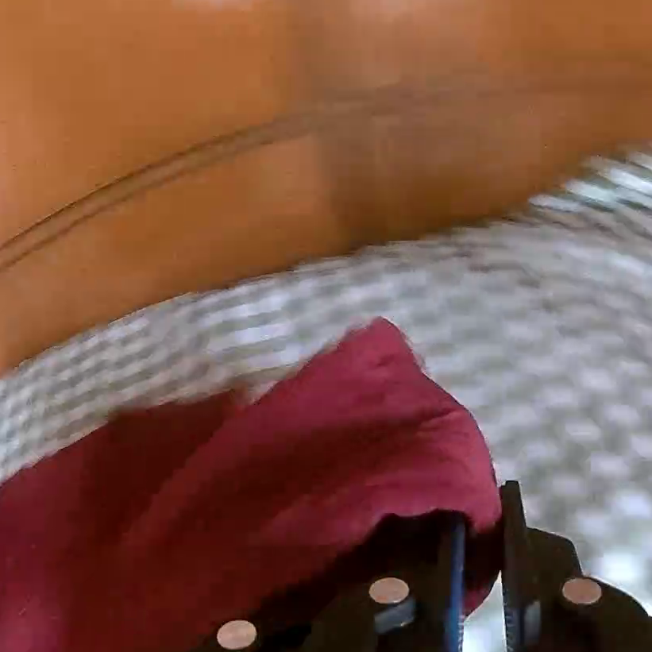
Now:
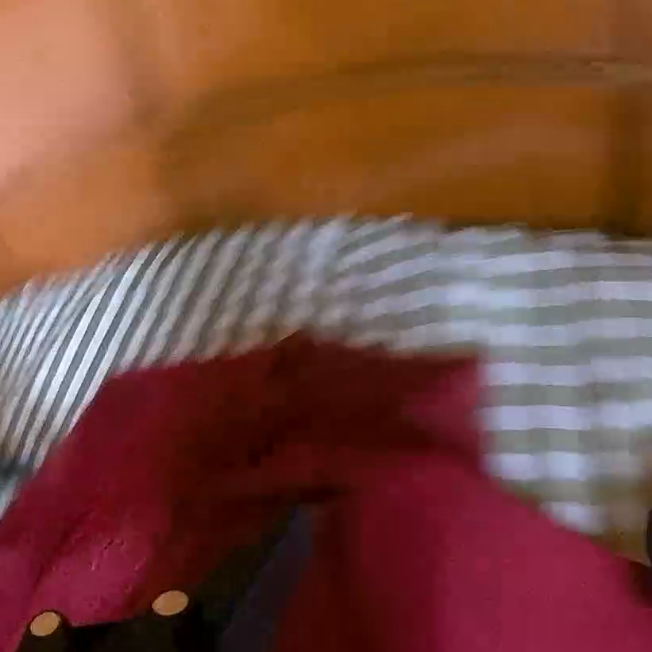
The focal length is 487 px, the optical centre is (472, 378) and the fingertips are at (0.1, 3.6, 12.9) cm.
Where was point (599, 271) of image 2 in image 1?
[339, 284]
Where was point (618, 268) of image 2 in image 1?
[354, 277]
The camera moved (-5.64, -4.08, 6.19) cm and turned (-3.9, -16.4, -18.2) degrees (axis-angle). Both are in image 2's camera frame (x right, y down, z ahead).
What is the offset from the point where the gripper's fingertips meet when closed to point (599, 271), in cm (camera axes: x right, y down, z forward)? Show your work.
In image 1: (339, 284)
Lens distortion: too large to triangulate
Depth ~ 33.0 cm
Right of the camera ~ 9.0 cm
Down from the camera ~ -7.6 cm
From the fingertips = (right, down, depth) - fingertips = (9.0, -7.6, 33.0) - (0.1, 3.6, 12.9) = (8.9, -11.2, 20.1) cm
Is that point where the fingertips would close? no
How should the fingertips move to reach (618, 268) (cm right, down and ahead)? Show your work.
In image 1: (354, 277)
Lens distortion: too large to triangulate
Depth ~ 33.0 cm
Right of the camera ~ 10.4 cm
Down from the camera ~ -7.8 cm
From the fingertips = (right, down, depth) - fingertips = (10.4, -7.8, 33.0) - (0.1, 3.6, 12.9) = (10.3, -11.4, 20.1) cm
Is that point where the fingertips would close? no
